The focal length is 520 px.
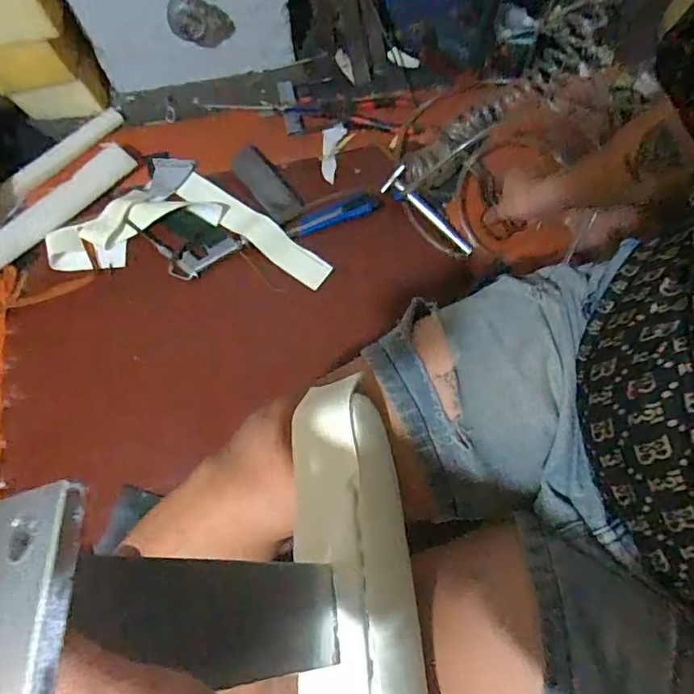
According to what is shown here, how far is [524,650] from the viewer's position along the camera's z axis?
0.388 metres

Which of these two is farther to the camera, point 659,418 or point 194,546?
point 194,546

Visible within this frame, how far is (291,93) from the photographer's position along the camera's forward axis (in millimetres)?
928

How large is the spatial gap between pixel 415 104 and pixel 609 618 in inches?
32.44

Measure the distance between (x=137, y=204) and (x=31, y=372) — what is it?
0.295 metres

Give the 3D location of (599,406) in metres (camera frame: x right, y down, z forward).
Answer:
(0.194, 0.046, 0.396)

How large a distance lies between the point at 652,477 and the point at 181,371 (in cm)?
61.3

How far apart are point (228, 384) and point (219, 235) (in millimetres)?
231

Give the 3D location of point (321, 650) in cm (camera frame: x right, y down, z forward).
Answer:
(-1.6, 19.0, 32.3)

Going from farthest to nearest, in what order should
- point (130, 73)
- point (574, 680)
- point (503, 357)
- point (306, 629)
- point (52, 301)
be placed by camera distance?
point (130, 73) > point (52, 301) > point (503, 357) > point (574, 680) > point (306, 629)

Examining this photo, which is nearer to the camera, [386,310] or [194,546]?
[194,546]

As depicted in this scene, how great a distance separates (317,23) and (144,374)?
0.713m

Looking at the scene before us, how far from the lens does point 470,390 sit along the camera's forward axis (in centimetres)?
44.3

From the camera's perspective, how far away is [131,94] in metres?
0.905

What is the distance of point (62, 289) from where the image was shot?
0.785 m

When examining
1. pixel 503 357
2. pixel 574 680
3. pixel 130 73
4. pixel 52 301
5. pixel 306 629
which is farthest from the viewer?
pixel 130 73

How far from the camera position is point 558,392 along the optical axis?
1.434 feet

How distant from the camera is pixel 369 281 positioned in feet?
2.649

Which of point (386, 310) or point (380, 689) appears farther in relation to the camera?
point (386, 310)

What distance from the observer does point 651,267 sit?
1.423ft

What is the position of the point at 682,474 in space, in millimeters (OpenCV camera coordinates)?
(213, 81, 328)

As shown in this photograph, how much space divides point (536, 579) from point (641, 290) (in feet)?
0.806

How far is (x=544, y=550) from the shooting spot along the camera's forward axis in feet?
1.383
